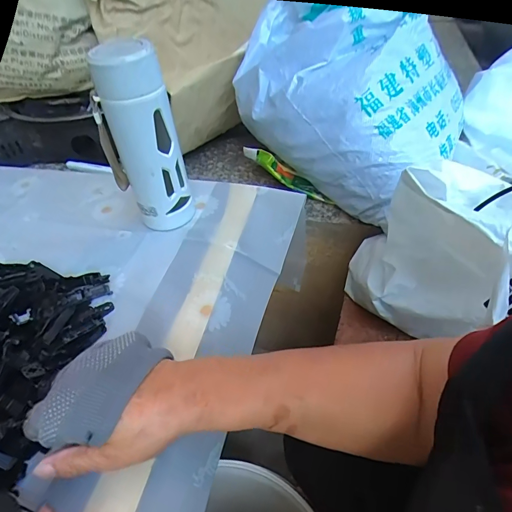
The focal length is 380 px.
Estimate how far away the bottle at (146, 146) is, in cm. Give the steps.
Endpoints: (116, 38), (162, 231)
True span ≈ 23.2 cm
Apparent span = sqrt((162 - 116)^2 + (231 - 38)^2) = 198 px
Depth = focal length * true span / apparent span = 380 * 23.2 / 198 = 44.5 cm
